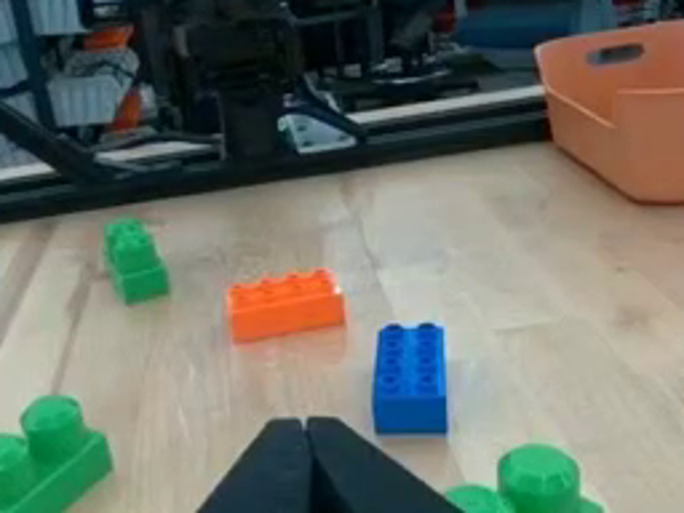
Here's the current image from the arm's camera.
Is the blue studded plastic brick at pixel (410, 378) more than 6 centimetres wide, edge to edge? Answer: No.
